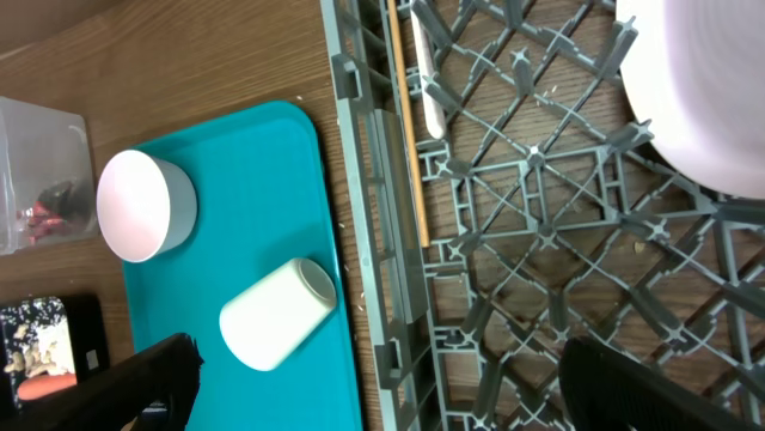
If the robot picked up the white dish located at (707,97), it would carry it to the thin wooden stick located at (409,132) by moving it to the left in the frame.
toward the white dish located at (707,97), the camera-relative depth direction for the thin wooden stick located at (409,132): closer
